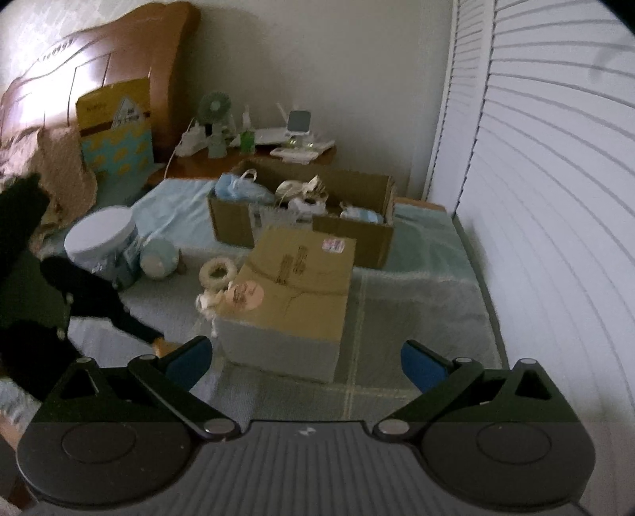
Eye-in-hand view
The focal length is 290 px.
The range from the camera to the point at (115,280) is 29.9 cm.
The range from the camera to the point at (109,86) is 60.4 cm.
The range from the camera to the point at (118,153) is 73.8 cm.
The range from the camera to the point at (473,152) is 43.7 cm.
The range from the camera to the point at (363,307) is 30.3 cm.
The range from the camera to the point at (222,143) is 82.1 cm.
